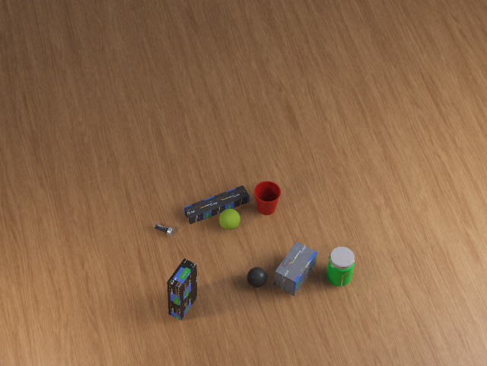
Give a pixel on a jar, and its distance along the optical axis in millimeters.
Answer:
[340,266], 3142 millimeters

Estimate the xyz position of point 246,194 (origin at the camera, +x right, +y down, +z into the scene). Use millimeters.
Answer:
(10, 32, 3363)

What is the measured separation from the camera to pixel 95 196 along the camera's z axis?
11.104 ft

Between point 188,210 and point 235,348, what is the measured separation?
45.1cm

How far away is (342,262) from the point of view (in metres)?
3.147

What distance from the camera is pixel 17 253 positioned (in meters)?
3.259

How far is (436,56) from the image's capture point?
375.4 cm

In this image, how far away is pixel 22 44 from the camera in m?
3.736

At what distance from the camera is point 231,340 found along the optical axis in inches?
122.53

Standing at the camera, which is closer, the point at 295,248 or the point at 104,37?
the point at 295,248

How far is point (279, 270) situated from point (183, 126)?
63.2 centimetres

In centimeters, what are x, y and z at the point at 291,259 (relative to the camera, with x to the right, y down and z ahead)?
(13.3, 21.0, 318.4)

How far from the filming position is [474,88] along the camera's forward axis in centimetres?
367.8

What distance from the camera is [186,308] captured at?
3144 millimetres

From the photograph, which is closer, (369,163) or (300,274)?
(300,274)

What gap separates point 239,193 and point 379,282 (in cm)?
48.1

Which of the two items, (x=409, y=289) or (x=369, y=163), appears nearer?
(x=409, y=289)

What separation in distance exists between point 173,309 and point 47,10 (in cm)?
124.6

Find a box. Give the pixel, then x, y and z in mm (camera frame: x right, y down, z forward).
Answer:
(295,268), at (143, 234, 3166)
